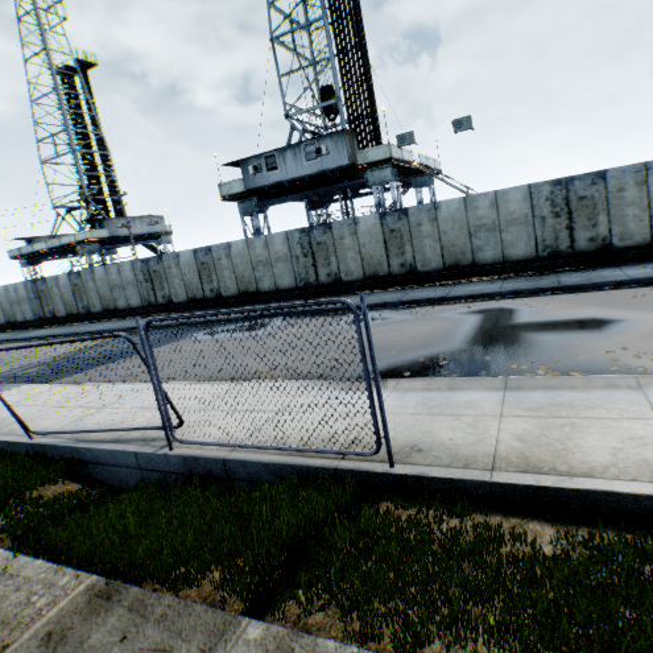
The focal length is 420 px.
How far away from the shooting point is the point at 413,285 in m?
18.2

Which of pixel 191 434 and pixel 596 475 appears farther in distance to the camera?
pixel 191 434

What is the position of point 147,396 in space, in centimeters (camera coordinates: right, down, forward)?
(-415, 157, 1026)

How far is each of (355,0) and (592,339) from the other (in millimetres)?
27786

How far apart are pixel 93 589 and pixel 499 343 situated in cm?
832

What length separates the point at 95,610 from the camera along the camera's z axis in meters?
4.19

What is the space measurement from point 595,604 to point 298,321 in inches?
550

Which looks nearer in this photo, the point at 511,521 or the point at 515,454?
the point at 511,521

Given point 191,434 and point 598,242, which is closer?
point 191,434

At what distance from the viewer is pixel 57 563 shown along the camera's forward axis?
16.3 ft

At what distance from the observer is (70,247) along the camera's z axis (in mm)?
42043

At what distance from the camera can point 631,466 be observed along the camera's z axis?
442 centimetres

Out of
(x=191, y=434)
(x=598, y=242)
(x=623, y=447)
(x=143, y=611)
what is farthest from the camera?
(x=598, y=242)

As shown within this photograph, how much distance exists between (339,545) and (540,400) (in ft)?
12.2

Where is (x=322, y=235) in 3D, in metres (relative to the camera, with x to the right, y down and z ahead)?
(-0.16, -4.36, 19.63)

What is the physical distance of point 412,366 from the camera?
9.27 m

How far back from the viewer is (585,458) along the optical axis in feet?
15.5

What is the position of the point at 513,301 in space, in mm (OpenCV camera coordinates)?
(5977, -840, 13097)

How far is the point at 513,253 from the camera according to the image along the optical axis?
53.0 ft

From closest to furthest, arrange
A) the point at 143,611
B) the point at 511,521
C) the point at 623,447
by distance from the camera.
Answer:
1. the point at 143,611
2. the point at 511,521
3. the point at 623,447

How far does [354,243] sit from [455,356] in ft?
35.7

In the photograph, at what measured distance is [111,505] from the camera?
5820mm

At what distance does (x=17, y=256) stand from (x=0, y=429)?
144ft
